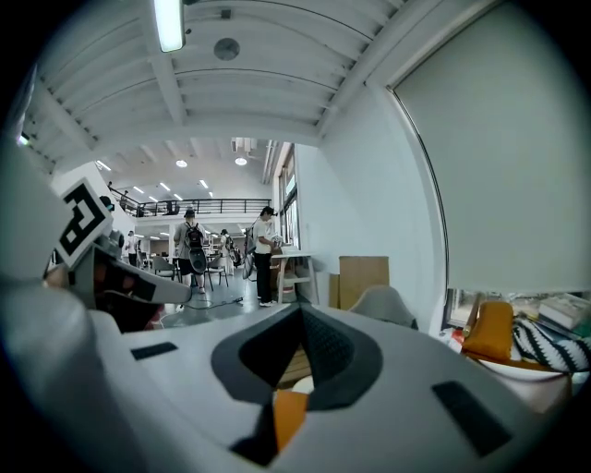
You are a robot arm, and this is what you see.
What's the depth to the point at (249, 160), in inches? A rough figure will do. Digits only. 251
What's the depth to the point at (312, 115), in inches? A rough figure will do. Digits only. 63
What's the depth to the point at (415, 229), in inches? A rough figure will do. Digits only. 29
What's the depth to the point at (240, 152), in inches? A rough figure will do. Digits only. 226
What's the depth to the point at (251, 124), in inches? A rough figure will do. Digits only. 57
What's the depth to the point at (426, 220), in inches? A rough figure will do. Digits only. 26
